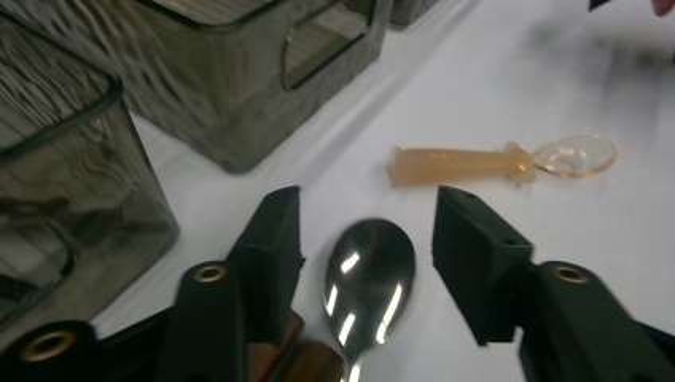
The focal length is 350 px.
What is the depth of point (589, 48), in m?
0.30
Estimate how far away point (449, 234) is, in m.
0.09
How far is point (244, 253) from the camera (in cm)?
7.1
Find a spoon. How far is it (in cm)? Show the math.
Position in the image: (371, 266)
Opposite edges: (325, 290), (402, 309)
Apparent size = √((402 - 325)² + (309 - 290)²) = 79 px
True size ≈ 3.1 cm
Distance from the camera = focal length × true size / apparent size = 350 × 3.1 / 79 = 13.7 cm
